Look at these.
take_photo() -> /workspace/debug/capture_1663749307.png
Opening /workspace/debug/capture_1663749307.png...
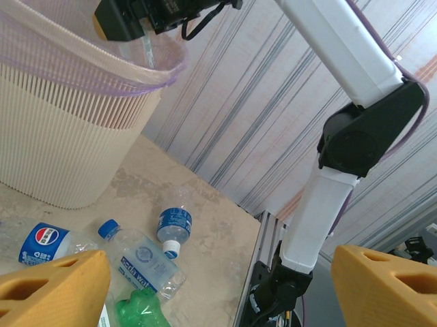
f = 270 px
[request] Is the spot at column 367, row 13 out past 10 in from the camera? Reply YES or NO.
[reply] YES
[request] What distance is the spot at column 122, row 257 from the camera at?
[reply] 16.4 in
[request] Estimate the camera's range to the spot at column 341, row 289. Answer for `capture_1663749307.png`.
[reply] 3.4 in
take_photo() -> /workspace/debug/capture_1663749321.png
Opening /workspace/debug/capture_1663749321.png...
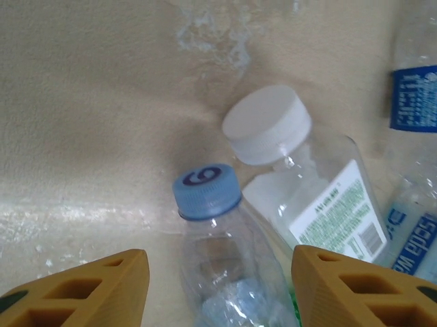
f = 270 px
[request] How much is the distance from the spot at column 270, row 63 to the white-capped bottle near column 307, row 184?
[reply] 2.8 in
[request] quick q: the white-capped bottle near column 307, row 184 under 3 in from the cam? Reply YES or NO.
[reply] NO
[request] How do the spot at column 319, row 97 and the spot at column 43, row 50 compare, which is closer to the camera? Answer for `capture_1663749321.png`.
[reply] the spot at column 43, row 50
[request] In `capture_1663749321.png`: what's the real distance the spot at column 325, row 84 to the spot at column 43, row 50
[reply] 6.1 in
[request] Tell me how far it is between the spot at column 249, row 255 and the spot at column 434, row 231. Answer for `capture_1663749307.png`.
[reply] 22.3 in
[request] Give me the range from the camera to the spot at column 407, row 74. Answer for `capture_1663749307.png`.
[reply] 12.7 in
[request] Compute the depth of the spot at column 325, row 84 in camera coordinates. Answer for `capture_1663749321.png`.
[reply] 6.7 in
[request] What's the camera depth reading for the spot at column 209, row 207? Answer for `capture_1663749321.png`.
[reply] 4.6 in
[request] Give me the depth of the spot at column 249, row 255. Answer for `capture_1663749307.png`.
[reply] 24.7 in
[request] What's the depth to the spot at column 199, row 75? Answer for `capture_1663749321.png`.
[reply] 5.2 in
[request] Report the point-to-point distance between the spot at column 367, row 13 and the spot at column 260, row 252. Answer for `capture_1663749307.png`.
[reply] 23.4 in
